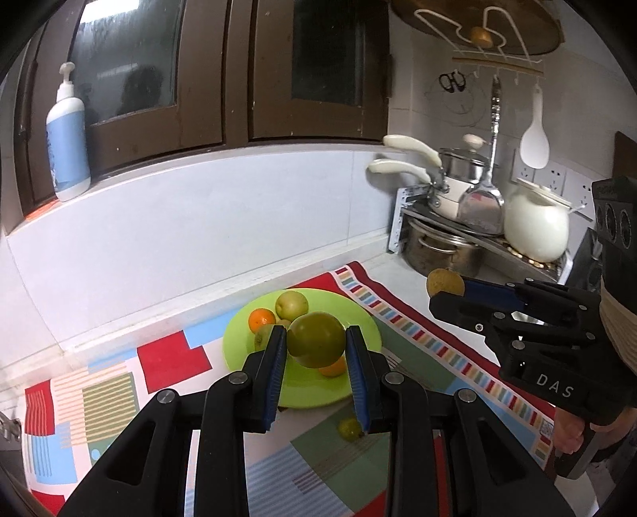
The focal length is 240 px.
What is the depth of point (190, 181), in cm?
27.2
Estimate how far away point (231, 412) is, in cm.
6.2
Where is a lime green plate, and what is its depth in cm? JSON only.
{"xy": [306, 388], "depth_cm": 27.1}
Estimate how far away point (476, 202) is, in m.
0.376
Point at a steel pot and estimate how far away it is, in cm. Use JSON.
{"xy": [432, 248], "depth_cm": 45.0}
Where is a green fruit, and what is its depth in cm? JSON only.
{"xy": [315, 336], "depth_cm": 11.0}
